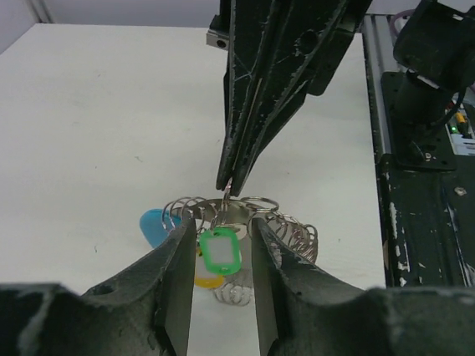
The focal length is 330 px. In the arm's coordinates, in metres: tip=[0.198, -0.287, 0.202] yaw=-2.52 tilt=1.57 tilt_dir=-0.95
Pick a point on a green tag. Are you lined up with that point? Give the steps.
Green tag: pixel (219, 243)
Spot straight below the gripper: (231, 266)
Gap right in the picture ≈ -0.006 m
Gap up in the picture ≈ 0.008 m
Picture right, in the arm's axes = (cos(yaw), sin(yaw)) = (cos(-2.52), sin(-2.52)) = (-0.813, -0.582)
Picture up, in the arm's axes = (-sin(yaw), cos(yaw)) = (0.582, -0.813)
Move = gap right * picture right + gap up * picture up = -0.006 * (-0.813, -0.582) + 0.008 * (0.582, -0.813) = (0.010, -0.003) m
New position = tip + move = (0.198, -0.287) + (0.010, -0.003) = (0.208, -0.290) m
Distance to move = sqrt(0.010^2 + (-0.003)^2) = 0.010 m
Lined up (within 0.02 m)? 0.010 < 0.02, so yes
